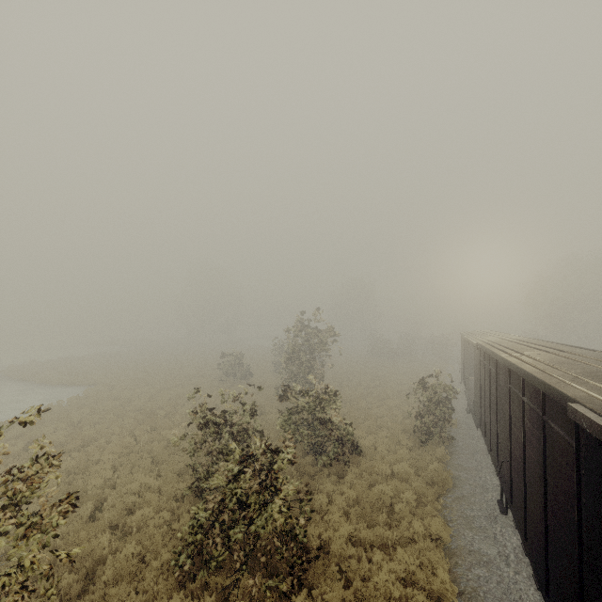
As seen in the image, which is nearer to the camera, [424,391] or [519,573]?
[519,573]

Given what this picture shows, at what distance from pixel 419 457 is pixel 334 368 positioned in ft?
73.6

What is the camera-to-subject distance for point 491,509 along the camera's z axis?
937 centimetres

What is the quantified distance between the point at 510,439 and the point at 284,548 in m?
5.83

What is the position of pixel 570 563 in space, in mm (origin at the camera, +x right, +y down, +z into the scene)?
(3560, 3473, 3977)

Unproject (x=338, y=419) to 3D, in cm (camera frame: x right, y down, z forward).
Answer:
(147, 468, 1192)

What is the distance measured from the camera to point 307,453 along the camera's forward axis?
1390 centimetres

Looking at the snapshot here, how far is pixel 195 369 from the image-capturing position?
110ft

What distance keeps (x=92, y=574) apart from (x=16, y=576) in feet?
15.4

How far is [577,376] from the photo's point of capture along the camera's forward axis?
187 inches

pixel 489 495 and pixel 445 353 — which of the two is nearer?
pixel 489 495

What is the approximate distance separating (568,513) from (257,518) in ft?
18.9

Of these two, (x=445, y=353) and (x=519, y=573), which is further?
(x=445, y=353)

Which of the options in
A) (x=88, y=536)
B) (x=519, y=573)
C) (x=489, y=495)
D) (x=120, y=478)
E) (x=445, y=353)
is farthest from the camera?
(x=445, y=353)

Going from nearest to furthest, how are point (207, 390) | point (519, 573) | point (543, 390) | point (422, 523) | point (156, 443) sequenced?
point (543, 390) < point (519, 573) < point (422, 523) < point (156, 443) < point (207, 390)

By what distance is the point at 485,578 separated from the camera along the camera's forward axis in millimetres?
6898

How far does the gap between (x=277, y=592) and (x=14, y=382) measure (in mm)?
32553

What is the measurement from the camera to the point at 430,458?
1315 cm

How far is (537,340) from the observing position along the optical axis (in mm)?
12344

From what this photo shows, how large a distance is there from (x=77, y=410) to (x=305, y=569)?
17.9 m
